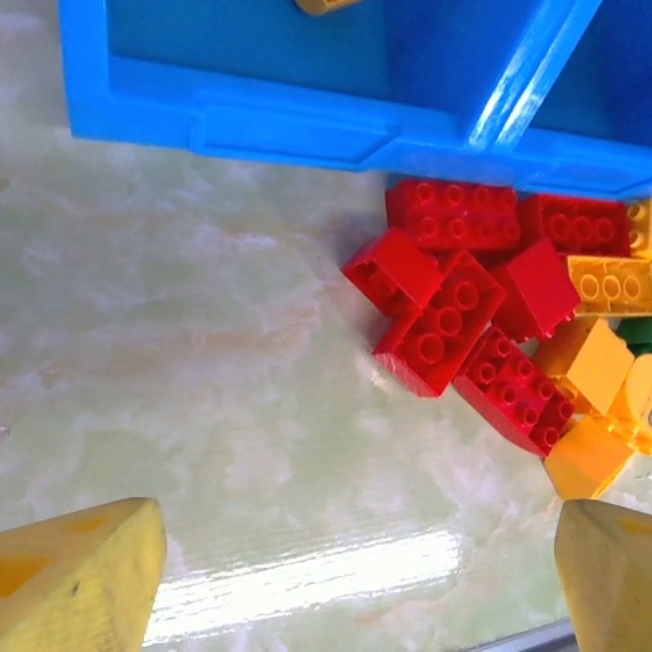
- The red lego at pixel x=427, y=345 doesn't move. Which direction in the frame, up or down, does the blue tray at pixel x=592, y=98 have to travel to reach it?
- down
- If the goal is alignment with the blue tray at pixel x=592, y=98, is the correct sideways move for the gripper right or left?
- right
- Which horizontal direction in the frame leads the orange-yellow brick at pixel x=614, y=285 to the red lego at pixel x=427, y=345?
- left
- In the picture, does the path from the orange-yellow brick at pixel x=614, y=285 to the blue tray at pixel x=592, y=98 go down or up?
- up
